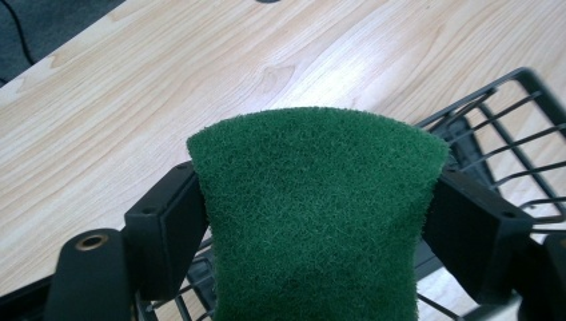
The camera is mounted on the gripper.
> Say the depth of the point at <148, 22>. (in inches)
11.4 inches
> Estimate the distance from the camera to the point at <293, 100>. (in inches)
10.4 inches
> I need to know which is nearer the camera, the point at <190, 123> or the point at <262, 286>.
the point at <262, 286>
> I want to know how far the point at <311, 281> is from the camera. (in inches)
3.2 inches
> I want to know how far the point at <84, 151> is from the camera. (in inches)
10.4 inches
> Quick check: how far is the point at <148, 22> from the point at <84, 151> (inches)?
5.6 inches
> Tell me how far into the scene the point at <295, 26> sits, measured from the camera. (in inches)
11.1 inches
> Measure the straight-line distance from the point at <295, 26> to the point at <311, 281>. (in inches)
10.2 inches
